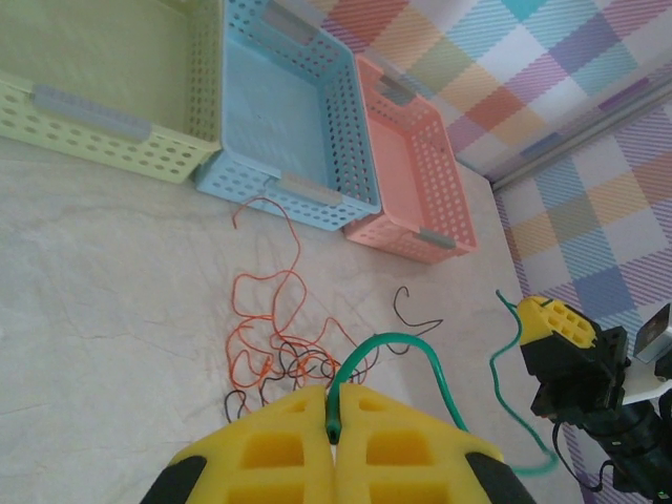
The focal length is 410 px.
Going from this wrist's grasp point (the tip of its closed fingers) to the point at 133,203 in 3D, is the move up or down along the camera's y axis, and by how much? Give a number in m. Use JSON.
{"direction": "up", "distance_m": 0.083}

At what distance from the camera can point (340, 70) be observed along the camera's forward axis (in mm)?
618

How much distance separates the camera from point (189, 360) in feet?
1.19

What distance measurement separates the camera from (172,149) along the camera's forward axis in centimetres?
36.9

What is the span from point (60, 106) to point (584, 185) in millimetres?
939

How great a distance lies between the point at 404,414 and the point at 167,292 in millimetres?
339

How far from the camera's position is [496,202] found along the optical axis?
101.7 cm

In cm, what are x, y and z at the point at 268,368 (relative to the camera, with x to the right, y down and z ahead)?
(-6.1, 11.3, 40.5)

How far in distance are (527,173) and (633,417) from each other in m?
0.73

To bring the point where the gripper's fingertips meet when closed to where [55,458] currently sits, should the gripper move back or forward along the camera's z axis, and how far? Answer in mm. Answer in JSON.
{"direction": "forward", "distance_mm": 185}

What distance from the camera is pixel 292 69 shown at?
622mm

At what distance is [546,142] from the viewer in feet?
3.01

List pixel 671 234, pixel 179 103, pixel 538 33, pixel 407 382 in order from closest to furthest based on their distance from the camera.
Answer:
pixel 179 103 → pixel 407 382 → pixel 538 33 → pixel 671 234

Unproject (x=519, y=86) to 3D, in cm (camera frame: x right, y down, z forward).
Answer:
(35.8, -31.6, 77.5)

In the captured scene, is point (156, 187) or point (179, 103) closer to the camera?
point (156, 187)

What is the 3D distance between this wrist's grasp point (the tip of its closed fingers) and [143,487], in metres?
0.29

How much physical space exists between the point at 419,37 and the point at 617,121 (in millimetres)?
477

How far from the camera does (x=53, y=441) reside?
11.03 inches

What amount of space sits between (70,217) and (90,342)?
0.11m

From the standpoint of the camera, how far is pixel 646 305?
73.8cm

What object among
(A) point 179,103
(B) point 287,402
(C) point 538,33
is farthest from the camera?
(C) point 538,33

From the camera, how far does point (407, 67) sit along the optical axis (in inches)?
28.28

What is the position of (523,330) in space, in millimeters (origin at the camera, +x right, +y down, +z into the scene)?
(177, 70, 375)

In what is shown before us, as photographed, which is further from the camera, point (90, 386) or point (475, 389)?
point (475, 389)

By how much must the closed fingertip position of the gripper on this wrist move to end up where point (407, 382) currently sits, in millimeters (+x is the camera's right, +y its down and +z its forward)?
(99, 130, 432)

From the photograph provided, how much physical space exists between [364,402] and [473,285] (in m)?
0.70

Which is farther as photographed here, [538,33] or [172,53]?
[538,33]
